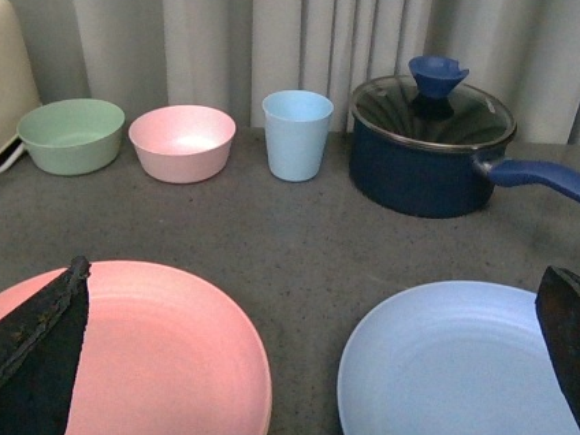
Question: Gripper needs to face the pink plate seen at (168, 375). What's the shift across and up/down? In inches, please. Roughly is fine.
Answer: 3 inches left / 10 inches down

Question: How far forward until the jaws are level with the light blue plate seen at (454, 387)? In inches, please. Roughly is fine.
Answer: approx. 7 inches

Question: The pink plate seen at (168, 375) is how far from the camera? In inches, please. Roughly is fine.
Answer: approx. 15 inches

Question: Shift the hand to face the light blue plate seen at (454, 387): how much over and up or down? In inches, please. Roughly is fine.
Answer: 5 inches right / 10 inches down

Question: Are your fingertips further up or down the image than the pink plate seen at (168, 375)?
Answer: up

